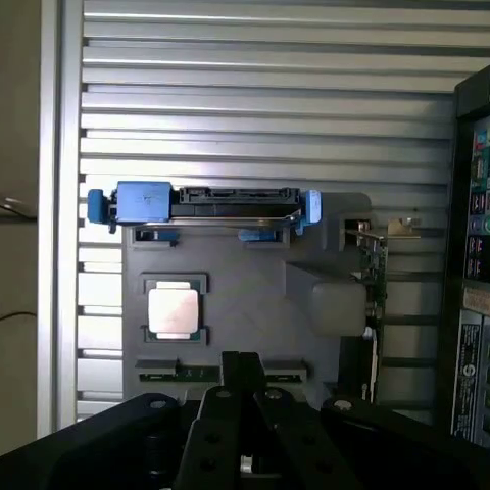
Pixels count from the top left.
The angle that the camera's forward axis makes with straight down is 4°.
